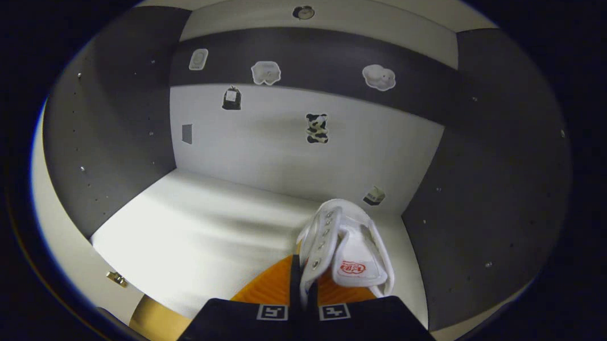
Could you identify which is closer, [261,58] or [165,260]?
[165,260]

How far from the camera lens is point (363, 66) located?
211mm

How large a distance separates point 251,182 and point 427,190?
312 mm

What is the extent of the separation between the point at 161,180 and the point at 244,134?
0.22 m

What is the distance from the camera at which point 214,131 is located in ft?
0.96

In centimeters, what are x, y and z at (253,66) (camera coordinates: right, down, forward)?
(-7.6, -18.2, 23.1)

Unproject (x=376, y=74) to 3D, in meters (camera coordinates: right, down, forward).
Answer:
(0.104, -0.157, 0.212)

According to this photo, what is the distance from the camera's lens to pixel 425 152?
25.0cm

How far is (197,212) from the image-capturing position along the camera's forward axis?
24.7 cm

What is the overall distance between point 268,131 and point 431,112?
0.863 ft

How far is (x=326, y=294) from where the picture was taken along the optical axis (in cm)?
7.9

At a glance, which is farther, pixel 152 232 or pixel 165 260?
pixel 152 232

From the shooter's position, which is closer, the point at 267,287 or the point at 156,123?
the point at 267,287

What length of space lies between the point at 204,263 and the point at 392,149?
32.1 cm

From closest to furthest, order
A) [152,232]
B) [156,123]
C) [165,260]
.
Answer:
[165,260] < [152,232] < [156,123]

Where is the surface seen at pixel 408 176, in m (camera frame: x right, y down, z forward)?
(0.180, 0.011, 0.276)

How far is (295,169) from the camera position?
305mm

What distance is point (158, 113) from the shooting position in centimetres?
25.0

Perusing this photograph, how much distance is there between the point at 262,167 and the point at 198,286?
236mm

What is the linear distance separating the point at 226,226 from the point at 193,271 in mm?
95

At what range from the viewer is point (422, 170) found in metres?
0.27

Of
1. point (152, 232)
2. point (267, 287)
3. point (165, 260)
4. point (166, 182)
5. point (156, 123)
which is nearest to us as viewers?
point (267, 287)

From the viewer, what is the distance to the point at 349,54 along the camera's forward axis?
0.20m
